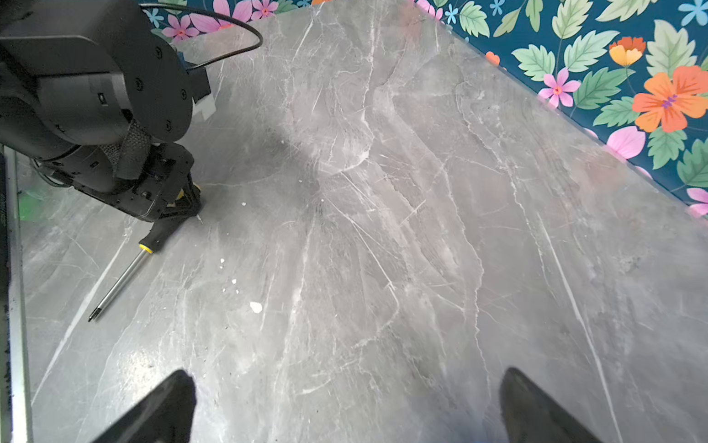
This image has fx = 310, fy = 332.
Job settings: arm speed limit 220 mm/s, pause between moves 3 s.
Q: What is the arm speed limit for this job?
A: The arm speed limit is 220 mm/s.
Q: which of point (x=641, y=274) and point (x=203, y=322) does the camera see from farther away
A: point (x=641, y=274)
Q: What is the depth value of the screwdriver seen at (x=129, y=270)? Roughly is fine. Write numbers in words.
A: twelve inches
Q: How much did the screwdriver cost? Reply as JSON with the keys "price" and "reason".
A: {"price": null, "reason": "The photo doesn't show what the screwdriver cost."}
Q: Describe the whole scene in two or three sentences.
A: A black robot arm on the left reaches down to a screwdriver with a black and yellow handle on a grey marble-look surface. A few small white bits are scattered on the surface, and a colourful floral covering on a dark blue background runs along the top. Two blurry dark shapes, probably the gripper's fingers, show at the bottom edge.
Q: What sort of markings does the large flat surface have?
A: It has pale, irregular veins running across it, like marble.
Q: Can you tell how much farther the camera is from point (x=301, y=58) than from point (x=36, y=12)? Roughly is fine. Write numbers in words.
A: fifteen inches
